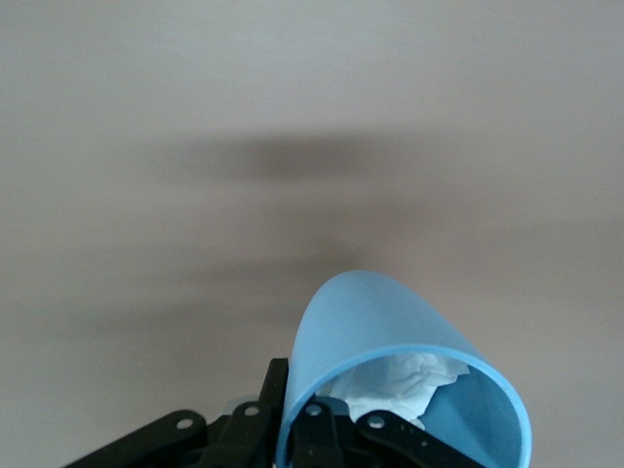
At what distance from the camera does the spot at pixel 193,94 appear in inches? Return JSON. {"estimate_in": 9.6}
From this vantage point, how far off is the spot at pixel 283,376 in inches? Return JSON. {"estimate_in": 5.7}
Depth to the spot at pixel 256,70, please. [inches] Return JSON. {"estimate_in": 9.5}
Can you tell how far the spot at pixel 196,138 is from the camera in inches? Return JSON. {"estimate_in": 10.0}
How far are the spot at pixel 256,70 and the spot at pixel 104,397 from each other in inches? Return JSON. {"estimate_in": 12.0}
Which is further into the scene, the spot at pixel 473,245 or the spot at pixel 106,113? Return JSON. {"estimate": "spot at pixel 473,245"}
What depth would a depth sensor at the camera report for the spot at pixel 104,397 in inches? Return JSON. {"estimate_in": 13.1}
